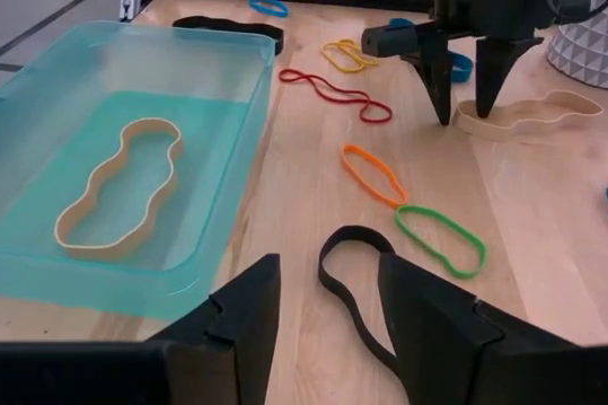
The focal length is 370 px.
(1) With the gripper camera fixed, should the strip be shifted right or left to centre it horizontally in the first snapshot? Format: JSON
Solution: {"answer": "right"}
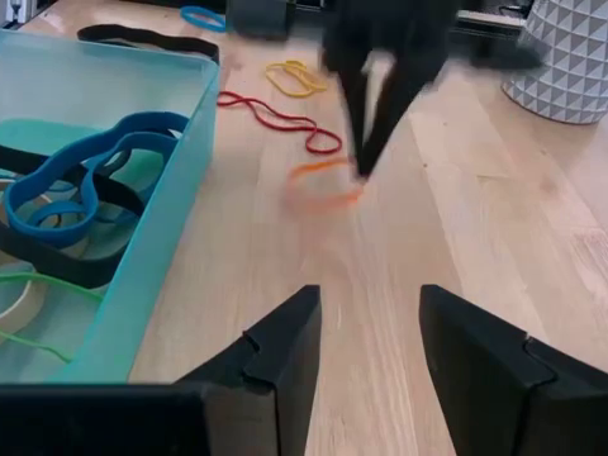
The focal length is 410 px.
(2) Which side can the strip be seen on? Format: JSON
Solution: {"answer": "left"}
